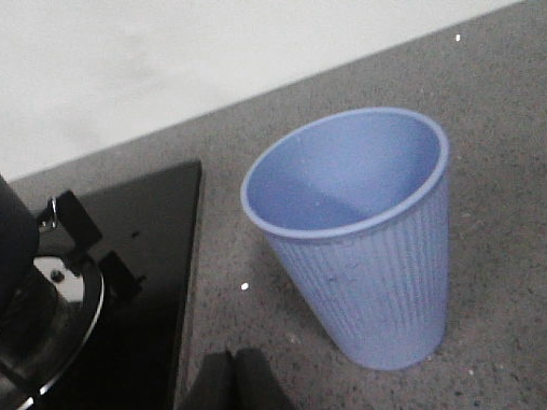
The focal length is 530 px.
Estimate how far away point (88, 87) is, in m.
0.533
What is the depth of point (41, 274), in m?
0.361
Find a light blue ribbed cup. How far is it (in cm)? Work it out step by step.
Position in the image: (346, 196)
Edges: (343, 352), (345, 112)
Size in pixels = sqrt((345 - 343)**2 + (352 - 112)**2) = 240 px
Real size ~ 11.3 cm
Depth = focal length * real size / size in pixels = 530 * 11.3 / 240 = 25.0 cm
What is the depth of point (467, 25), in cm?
48.9
